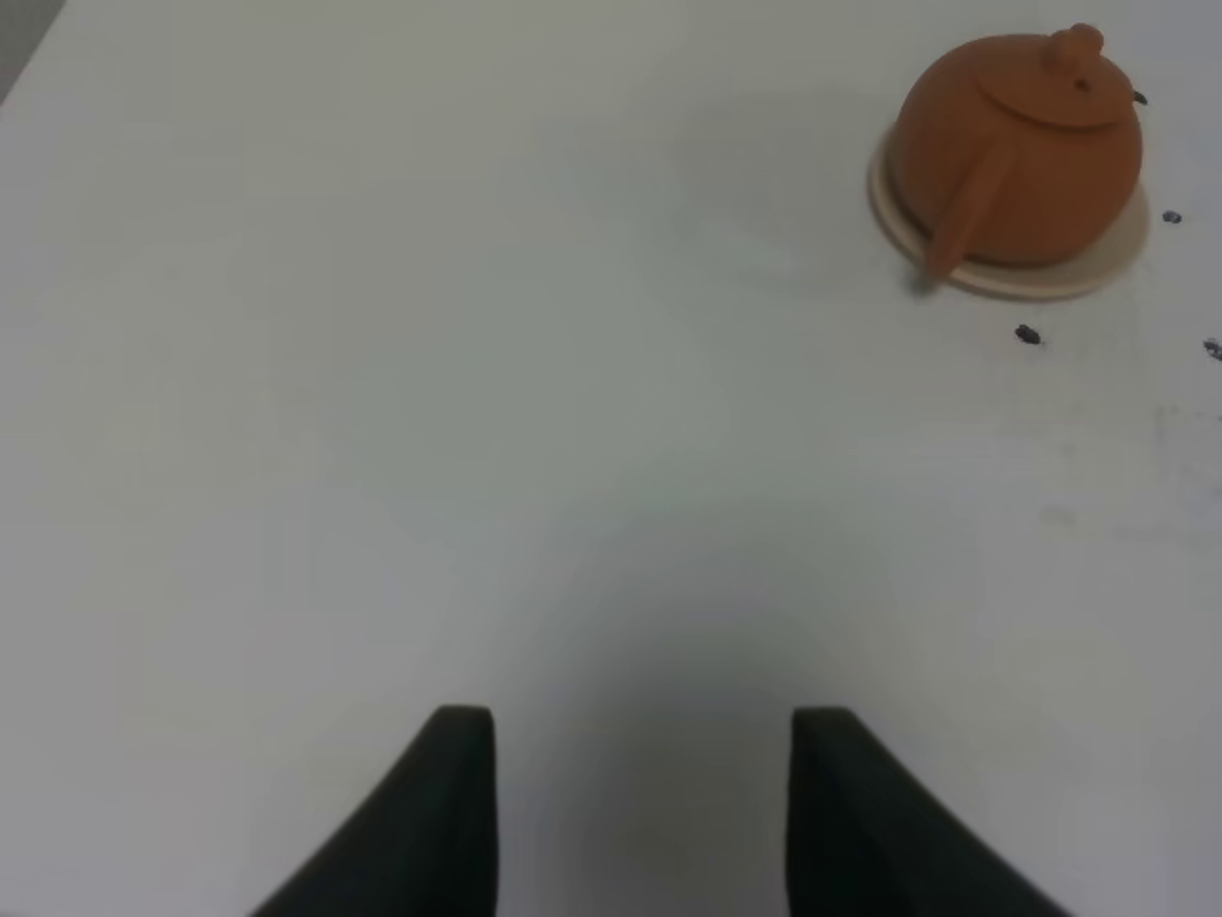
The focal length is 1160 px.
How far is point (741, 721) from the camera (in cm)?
35.1
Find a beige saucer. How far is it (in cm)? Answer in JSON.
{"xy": [1079, 276], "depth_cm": 45.5}
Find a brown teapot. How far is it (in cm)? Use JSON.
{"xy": [1016, 142], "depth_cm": 41.2}
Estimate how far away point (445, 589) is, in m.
0.371
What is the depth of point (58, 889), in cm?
31.6
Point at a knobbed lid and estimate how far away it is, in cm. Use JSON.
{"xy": [1054, 81], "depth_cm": 41.2}
